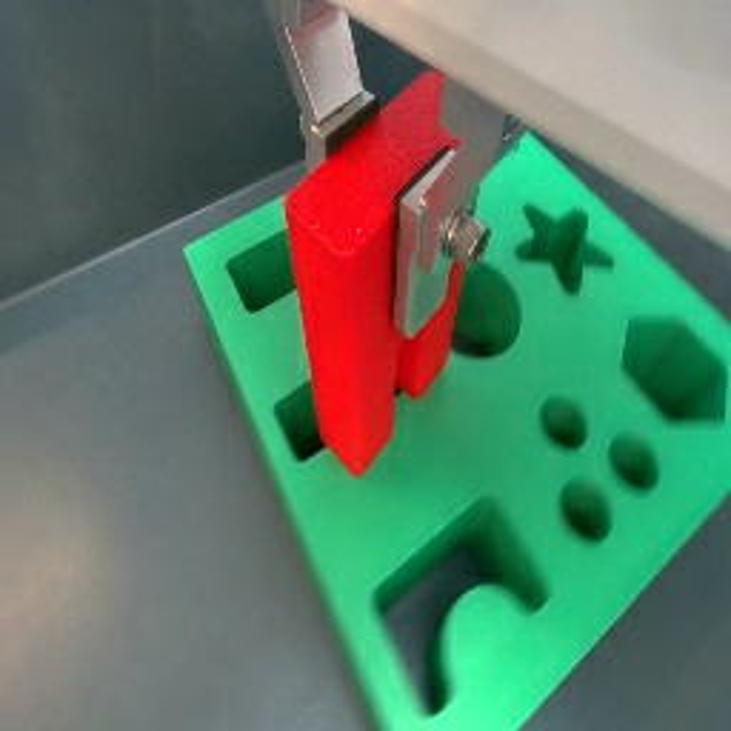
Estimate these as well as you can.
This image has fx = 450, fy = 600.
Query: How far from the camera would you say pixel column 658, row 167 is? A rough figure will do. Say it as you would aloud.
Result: Six centimetres
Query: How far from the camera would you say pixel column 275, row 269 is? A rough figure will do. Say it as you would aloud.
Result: Twenty-seven centimetres
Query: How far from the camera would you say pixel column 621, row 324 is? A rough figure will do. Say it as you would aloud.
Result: Twenty-three centimetres
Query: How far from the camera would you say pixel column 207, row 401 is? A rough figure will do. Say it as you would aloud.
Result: Twenty-seven centimetres
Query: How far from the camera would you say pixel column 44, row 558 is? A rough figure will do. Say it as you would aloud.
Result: Twenty-two centimetres
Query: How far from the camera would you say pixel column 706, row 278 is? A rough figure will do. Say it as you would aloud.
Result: Thirty-two centimetres
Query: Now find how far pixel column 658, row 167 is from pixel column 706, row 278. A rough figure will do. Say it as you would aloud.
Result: Thirty-three centimetres
